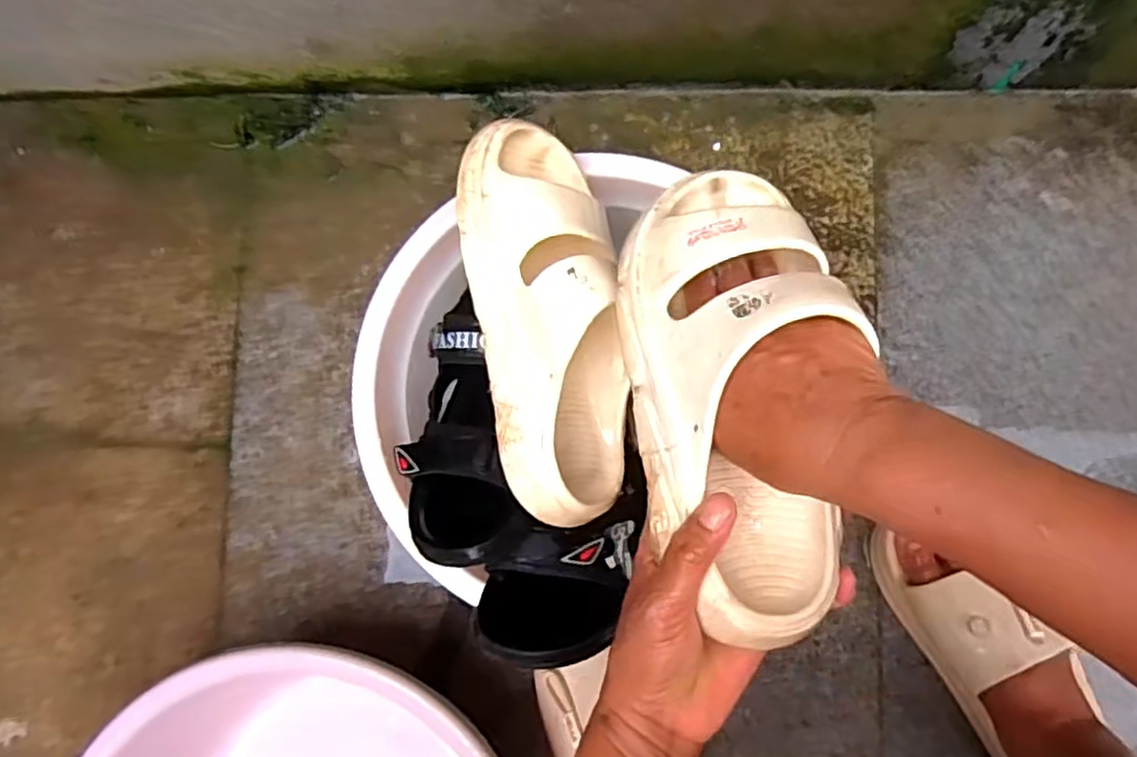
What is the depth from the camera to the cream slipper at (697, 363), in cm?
37.3
